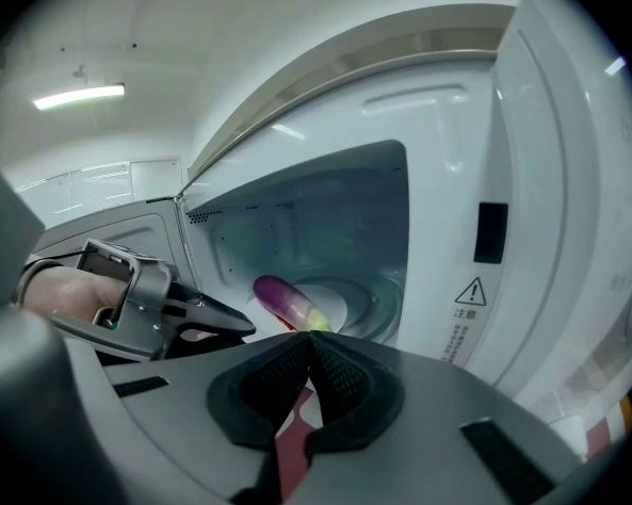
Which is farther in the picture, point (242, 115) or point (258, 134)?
point (242, 115)

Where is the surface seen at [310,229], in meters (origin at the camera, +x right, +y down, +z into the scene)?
(-0.013, -0.057, 0.395)

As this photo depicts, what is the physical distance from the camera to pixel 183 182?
235.2 cm

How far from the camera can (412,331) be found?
7.0 centimetres

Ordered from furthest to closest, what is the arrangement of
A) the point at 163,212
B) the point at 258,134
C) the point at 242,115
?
the point at 242,115 > the point at 163,212 > the point at 258,134

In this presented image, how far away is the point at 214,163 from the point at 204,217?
0.443 ft

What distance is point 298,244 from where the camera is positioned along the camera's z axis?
420mm

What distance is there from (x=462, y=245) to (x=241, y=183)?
13.5cm

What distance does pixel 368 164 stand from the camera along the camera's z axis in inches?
3.21

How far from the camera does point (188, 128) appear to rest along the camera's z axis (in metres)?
2.099

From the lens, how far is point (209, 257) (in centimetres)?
23.6

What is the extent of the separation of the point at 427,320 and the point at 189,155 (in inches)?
151.46

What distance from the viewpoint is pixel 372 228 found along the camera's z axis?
0.310 meters

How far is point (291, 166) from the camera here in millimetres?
82

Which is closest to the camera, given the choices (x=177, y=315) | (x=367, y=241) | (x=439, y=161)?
(x=439, y=161)

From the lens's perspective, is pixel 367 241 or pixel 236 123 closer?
pixel 367 241

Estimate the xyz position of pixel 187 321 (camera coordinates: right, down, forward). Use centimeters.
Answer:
(-11.8, 6.4, 11.7)

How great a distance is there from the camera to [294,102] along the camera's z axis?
6.4cm

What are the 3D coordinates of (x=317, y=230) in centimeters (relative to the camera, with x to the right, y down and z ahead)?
(0.3, -5.3, 38.5)

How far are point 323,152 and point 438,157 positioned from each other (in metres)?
0.049

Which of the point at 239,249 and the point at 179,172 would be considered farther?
the point at 179,172

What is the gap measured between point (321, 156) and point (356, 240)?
0.914 ft
